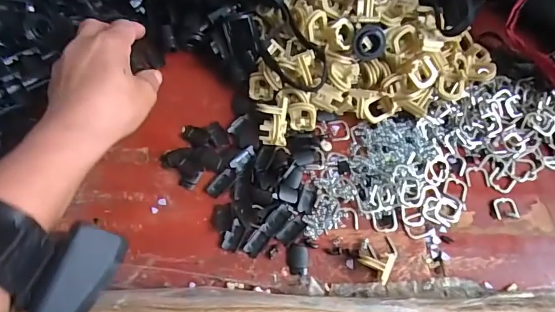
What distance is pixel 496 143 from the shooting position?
342 mm

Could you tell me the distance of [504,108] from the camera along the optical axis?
35.4cm

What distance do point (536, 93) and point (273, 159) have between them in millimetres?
235

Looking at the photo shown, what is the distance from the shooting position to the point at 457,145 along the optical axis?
0.34 m

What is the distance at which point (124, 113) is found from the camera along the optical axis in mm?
262

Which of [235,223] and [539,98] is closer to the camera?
[235,223]

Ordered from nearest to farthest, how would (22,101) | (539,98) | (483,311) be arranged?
(483,311)
(22,101)
(539,98)

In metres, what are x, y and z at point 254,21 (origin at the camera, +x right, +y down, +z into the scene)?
(-0.019, -0.114, 0.344)

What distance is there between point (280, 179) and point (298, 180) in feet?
0.05

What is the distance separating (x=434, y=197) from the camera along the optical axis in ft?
1.05

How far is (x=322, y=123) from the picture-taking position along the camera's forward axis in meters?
0.34

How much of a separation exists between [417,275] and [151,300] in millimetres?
192

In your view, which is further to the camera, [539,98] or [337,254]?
[539,98]

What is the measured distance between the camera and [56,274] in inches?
8.39

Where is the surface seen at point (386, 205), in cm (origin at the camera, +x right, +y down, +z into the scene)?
(8.6, 3.9, 31.9)

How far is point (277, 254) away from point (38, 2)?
11.70 inches

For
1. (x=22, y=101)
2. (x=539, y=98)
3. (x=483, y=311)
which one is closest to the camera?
(x=483, y=311)

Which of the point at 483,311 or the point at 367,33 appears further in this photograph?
the point at 367,33

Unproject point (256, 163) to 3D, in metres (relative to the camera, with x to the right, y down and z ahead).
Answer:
(-0.017, 0.006, 0.323)

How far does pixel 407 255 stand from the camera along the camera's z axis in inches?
12.14

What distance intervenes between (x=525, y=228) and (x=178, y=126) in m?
0.29

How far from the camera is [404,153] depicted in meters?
0.33

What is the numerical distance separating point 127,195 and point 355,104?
7.80 inches
